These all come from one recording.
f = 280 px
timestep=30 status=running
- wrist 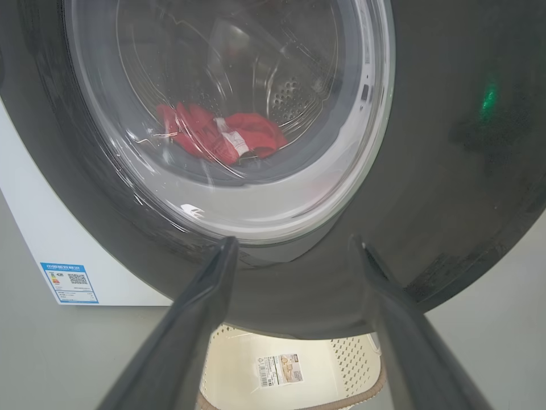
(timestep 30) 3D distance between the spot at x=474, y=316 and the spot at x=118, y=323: 85 centimetres.
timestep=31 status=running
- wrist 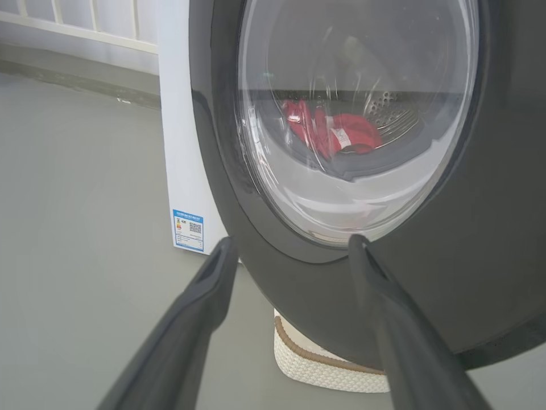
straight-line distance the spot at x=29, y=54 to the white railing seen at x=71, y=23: 23 centimetres.
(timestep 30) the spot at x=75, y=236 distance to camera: 43 centimetres.
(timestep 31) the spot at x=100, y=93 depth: 112 centimetres.
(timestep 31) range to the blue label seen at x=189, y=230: 62 centimetres.
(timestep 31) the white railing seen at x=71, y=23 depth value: 111 centimetres.
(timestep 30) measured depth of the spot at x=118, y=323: 50 centimetres.
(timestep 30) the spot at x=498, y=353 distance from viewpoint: 61 centimetres.
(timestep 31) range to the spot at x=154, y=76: 121 centimetres.
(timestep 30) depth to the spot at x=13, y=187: 38 centimetres.
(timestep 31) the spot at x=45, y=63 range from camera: 112 centimetres.
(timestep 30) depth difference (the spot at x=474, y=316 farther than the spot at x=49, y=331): 23 centimetres.
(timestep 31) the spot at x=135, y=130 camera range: 99 centimetres.
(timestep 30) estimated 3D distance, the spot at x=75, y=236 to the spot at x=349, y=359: 50 centimetres.
